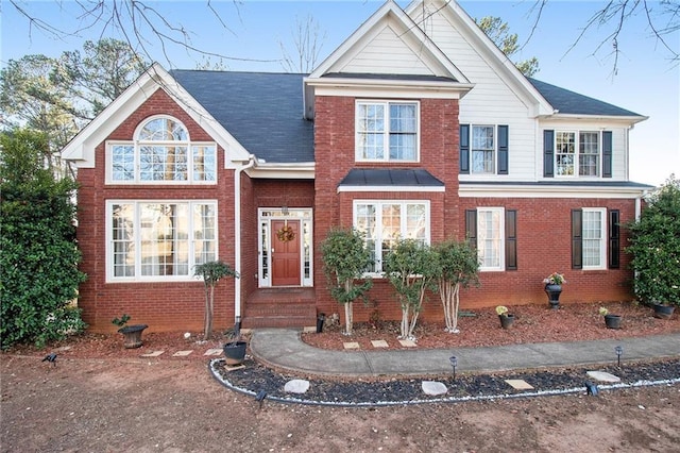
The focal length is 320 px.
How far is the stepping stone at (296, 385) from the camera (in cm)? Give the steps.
Edge pixels: (283, 386), (310, 386)
Actual size: about 39.8 cm
Apparent size = 310 - 283 = 27 px
Distance = focal length * actual size / apparent size = 320 * 39.8 / 27 = 471.7 cm
